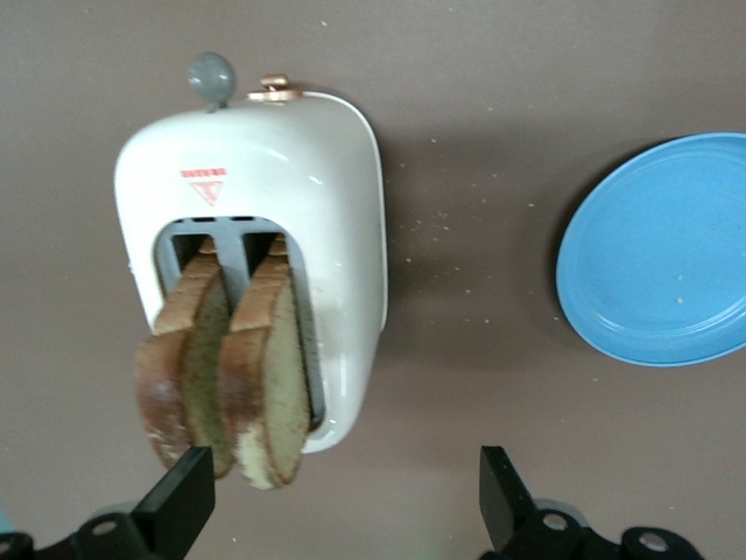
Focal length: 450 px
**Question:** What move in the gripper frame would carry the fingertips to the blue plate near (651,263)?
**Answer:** Right by 24.3 cm, up by 6.1 cm and forward by 22.4 cm.

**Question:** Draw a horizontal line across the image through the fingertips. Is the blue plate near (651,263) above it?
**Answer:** Yes.

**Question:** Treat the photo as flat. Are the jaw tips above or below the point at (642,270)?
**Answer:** Below.

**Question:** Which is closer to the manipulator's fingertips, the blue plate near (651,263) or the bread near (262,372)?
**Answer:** The bread.

